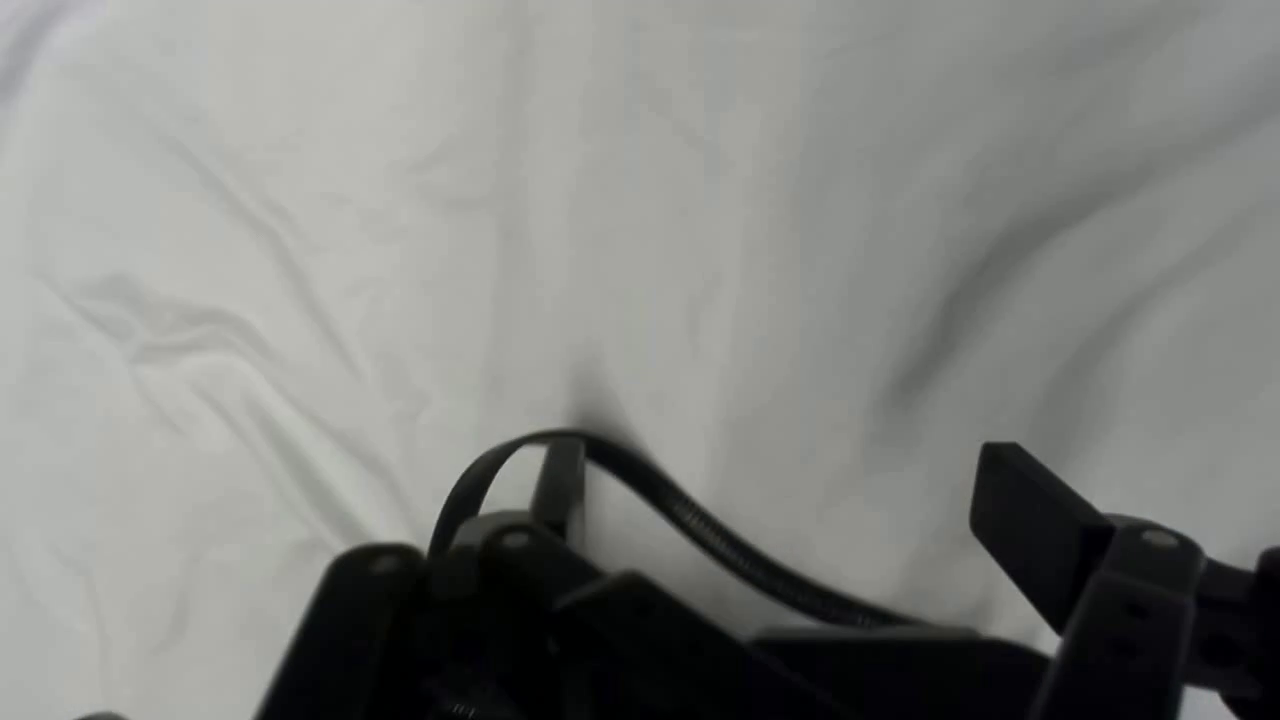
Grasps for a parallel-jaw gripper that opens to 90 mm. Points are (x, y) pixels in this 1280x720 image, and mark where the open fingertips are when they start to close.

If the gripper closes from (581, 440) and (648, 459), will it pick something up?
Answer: No

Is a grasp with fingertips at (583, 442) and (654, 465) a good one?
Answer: No

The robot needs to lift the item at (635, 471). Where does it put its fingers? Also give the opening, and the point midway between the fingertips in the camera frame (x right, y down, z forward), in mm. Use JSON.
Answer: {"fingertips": [[589, 478], [657, 433]], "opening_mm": 41, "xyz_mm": [-10, 42, 331]}

